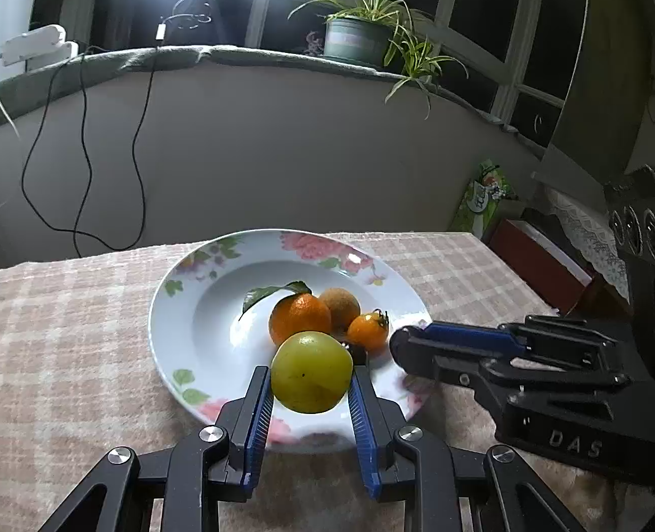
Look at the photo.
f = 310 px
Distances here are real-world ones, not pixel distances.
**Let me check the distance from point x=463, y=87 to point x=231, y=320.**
Roughly 1863 mm

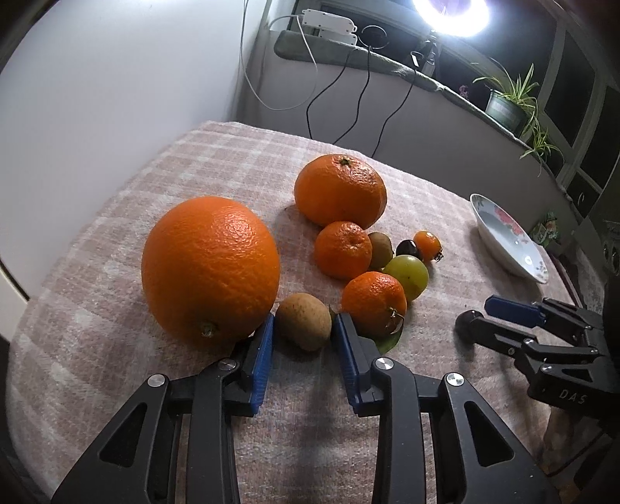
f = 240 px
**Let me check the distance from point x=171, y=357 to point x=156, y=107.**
Roughly 273 mm

